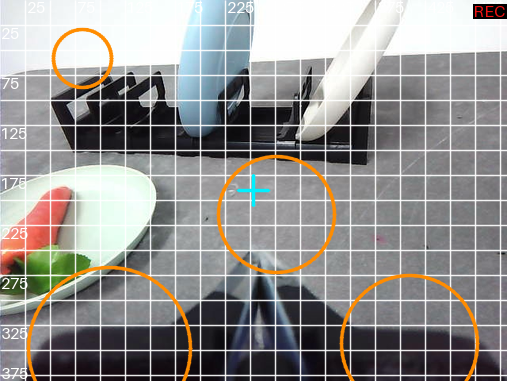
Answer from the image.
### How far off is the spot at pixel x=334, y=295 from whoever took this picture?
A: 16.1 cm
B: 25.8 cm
B: 25.8 cm

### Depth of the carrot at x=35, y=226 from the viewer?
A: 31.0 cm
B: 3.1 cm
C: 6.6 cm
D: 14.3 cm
A: 31.0 cm

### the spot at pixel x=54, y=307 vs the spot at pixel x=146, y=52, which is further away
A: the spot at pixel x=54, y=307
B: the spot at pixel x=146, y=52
B: the spot at pixel x=146, y=52

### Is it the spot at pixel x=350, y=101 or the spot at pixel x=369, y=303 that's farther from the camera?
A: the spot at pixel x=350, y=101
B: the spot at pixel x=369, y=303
A: the spot at pixel x=350, y=101

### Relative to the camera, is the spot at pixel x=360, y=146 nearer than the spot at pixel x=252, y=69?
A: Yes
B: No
A: Yes

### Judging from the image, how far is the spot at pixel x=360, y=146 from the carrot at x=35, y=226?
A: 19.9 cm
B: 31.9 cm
B: 31.9 cm

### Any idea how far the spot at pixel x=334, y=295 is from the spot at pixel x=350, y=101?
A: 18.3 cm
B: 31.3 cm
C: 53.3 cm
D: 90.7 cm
A: 18.3 cm

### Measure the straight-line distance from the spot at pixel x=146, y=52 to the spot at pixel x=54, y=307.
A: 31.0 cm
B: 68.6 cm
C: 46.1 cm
B: 68.6 cm

